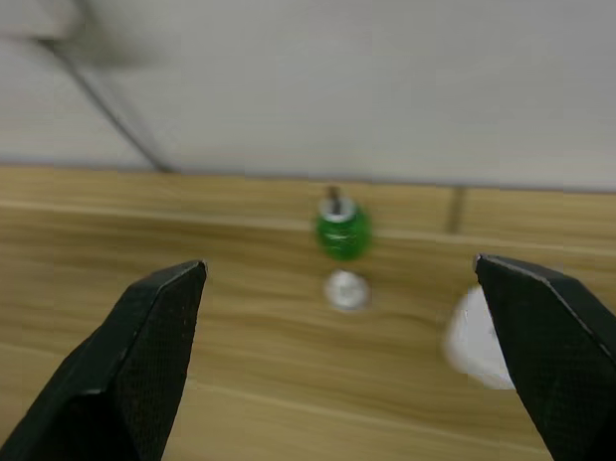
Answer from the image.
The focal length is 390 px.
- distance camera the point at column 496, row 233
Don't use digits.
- twelve inches
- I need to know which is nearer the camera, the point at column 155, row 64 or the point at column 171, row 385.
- the point at column 171, row 385
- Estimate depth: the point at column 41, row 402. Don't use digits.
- two inches
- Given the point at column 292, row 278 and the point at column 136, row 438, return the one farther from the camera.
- the point at column 292, row 278
